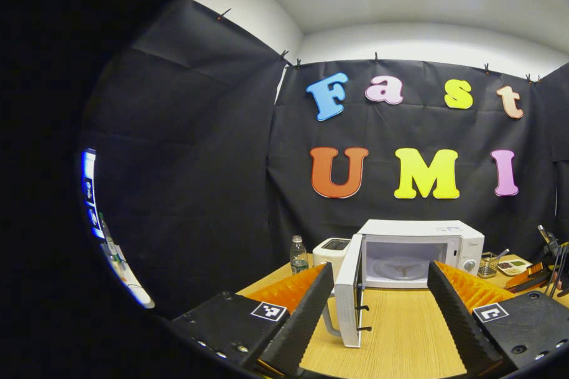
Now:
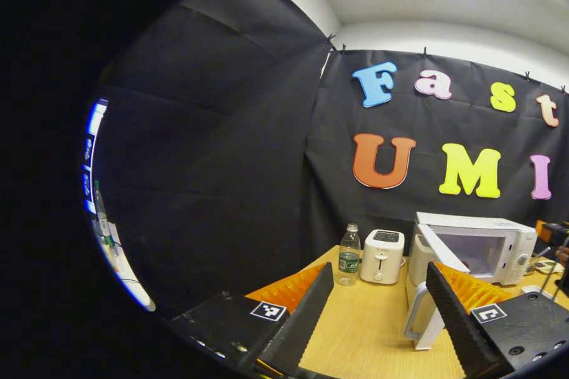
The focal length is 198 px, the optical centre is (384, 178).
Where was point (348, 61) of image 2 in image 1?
[303, 75]
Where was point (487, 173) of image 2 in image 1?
[444, 174]
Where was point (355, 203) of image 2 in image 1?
[316, 214]
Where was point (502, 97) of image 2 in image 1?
[458, 95]
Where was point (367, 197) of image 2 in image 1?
[327, 208]
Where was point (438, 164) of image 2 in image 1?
[392, 170]
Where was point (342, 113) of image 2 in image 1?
[299, 128]
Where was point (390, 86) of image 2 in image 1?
[342, 97]
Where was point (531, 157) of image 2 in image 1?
[492, 153]
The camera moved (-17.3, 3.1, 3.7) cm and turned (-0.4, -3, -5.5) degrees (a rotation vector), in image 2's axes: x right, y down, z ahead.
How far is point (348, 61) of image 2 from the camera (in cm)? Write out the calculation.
Same point in image 1: (303, 75)
Lens distortion: too large to triangulate
Depth ~ 103.0 cm
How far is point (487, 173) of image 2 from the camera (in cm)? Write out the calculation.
Same point in image 1: (444, 174)
Lens distortion: too large to triangulate
Depth ~ 93.7 cm
